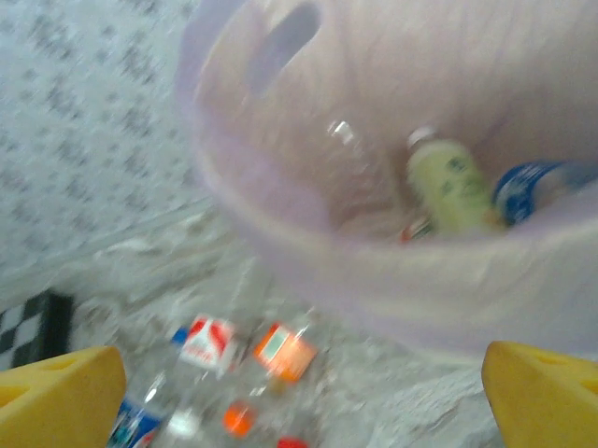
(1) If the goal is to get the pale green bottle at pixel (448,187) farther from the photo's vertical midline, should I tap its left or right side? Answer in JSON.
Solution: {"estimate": "left"}
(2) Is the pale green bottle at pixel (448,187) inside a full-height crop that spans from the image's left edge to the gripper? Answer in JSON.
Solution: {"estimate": "no"}
